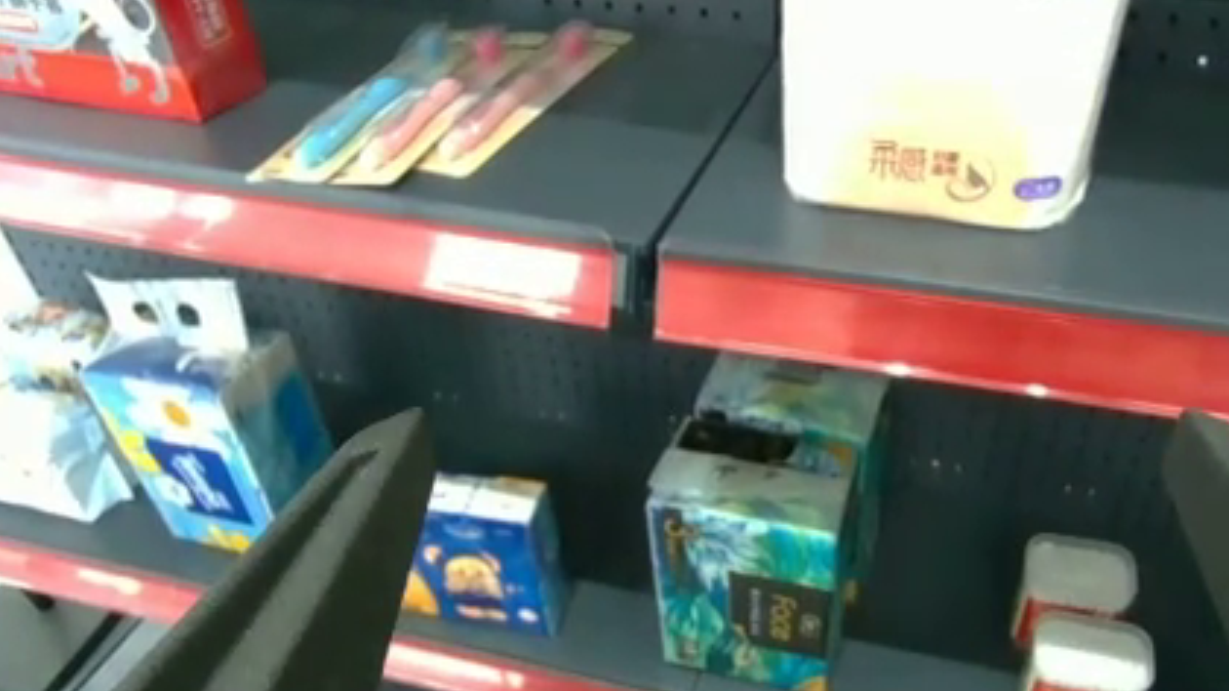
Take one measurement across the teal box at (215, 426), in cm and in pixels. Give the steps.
Real size ≈ 15.5 cm
Opposite edges: (139, 471), (304, 376)
Size in pixels = √((304 - 139)² + (471 - 376)²) = 190 px
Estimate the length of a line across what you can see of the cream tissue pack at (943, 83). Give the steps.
Real size ≈ 15.1 cm
Opposite edges: (785, 83), (1104, 83)
Size in pixels = 1104 - 785 = 319 px
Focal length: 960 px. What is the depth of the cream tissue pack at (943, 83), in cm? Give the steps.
Distance = focal length × real size / size in pixels = 960 × 15.1 / 319 = 45.4 cm
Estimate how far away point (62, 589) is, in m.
0.837
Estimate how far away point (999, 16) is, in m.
0.429
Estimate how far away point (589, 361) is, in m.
0.845
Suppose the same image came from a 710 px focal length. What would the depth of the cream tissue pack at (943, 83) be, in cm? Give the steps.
Distance = focal length × real size / size in pixels = 710 × 15.1 / 319 = 33.6 cm
